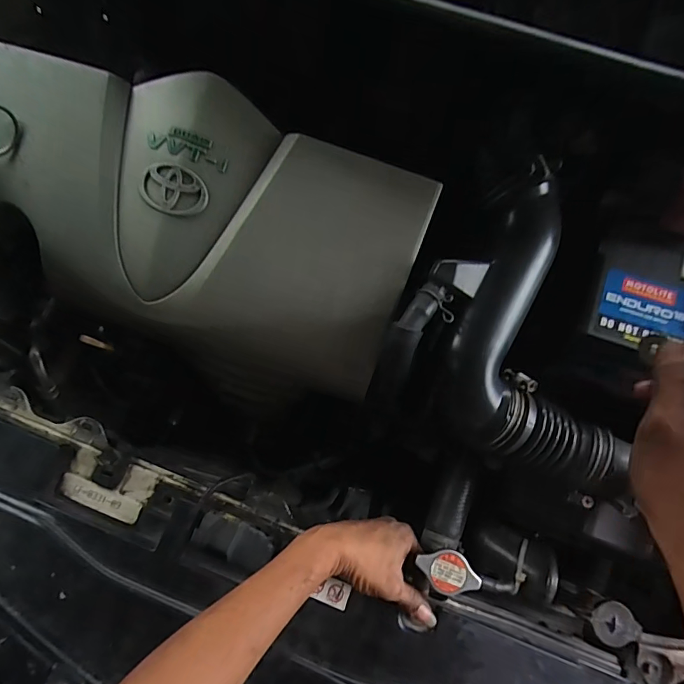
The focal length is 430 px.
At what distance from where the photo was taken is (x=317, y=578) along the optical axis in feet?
1.283

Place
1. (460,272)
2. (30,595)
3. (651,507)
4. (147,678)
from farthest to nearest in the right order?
(30,595) > (460,272) > (147,678) > (651,507)

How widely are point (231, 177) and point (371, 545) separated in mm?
383

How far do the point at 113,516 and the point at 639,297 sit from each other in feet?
1.945

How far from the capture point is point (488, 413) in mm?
388

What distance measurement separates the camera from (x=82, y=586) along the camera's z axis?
0.430 m

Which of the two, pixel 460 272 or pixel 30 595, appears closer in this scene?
pixel 460 272

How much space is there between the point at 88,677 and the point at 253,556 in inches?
7.58

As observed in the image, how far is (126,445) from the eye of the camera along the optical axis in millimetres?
533

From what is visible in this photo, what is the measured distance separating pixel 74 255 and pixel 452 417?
0.419m

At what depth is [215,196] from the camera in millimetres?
413

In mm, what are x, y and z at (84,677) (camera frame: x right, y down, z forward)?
(-252, 329, 409)

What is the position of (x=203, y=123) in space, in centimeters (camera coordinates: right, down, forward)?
(-13.0, -20.5, 41.1)

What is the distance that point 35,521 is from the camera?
458 millimetres

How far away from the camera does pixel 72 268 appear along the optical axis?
1.524ft

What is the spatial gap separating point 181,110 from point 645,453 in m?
0.464

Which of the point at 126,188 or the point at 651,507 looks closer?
the point at 651,507

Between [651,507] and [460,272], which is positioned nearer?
[651,507]

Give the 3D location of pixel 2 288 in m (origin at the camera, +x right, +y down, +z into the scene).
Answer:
(-0.410, -0.065, 0.517)

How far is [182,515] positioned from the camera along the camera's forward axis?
46.5 cm

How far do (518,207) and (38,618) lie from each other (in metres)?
0.619

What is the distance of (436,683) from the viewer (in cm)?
41.8

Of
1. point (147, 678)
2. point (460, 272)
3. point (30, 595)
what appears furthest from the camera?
point (30, 595)
